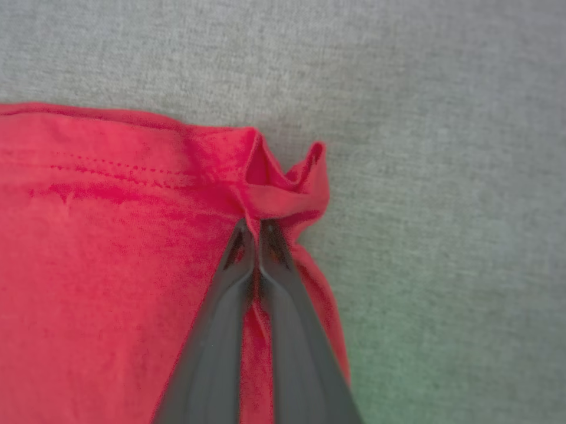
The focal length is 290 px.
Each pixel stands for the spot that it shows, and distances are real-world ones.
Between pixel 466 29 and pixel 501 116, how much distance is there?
3.3cm

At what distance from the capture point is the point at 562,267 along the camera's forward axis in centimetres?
10.5

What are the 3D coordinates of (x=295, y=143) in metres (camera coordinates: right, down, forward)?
(0.004, -0.025, 0.107)

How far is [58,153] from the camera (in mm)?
110

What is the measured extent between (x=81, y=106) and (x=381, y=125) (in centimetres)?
12.1

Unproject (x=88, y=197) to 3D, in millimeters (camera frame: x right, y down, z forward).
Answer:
(-86, -6, 117)

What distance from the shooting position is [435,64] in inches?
4.12

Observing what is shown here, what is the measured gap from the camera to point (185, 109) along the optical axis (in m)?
0.108

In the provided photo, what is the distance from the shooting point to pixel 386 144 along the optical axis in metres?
0.107

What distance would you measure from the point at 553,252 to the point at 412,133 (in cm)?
6.4

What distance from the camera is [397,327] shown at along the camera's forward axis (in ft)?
0.348

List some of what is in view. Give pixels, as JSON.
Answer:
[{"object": "red hem", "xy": [283, 183]}]

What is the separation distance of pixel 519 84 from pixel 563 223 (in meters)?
0.051

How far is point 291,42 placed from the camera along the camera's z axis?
4.15 inches

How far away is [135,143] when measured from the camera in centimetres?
10.8
